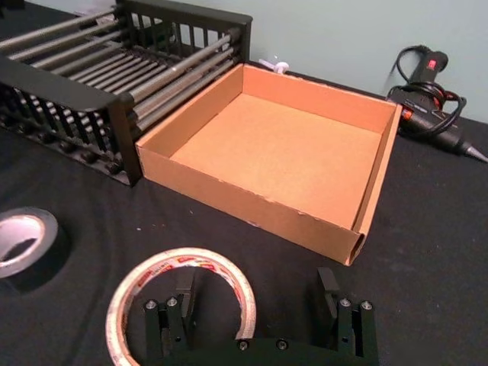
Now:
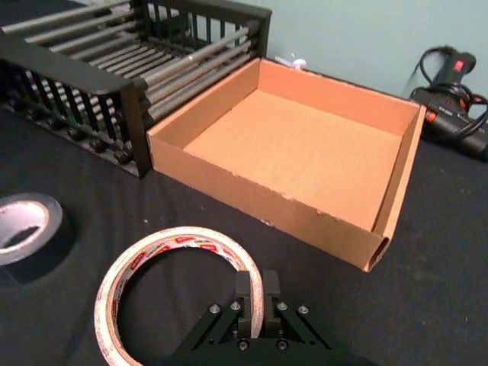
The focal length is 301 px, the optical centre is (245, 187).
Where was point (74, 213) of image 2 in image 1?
[68, 225]
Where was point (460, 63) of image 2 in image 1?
[433, 62]
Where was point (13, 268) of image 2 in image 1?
[14, 279]
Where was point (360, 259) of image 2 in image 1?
[340, 255]
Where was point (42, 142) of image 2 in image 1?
[34, 155]
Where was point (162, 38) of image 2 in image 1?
[148, 46]
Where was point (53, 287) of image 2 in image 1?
[53, 295]
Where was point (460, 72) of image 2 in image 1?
[433, 70]
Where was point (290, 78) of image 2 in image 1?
[272, 82]
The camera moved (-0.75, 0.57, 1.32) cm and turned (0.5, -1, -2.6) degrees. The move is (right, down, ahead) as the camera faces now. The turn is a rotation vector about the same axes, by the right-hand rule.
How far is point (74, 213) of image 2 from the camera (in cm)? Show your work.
Match in image 1: (68, 225)
Lens distortion: small
Corrected for the turn = (68, 225) rotated by (-0.5, 1, 2.6) degrees = (73, 219)
Shift in y = 219 - 213 = 6 px, too small to triangulate
Estimated depth ≈ 23.5 cm
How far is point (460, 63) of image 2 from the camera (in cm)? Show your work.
Match in image 1: (433, 62)
Lens distortion: small
Corrected for the turn = (433, 62) rotated by (-0.5, 1, 2.6) degrees = (445, 73)
Shift in x = 445 - 460 = -15 px
Pixels from centre = 445 - 245 = 200 px
Depth = (focal length × move right - pixels from centre × move ahead) / shift = (301 × (-0.75) - 200 × 1.32) / (-15) = (-225.75 - 264) / (-15) = -489.75 / (-15) = 32.6 cm
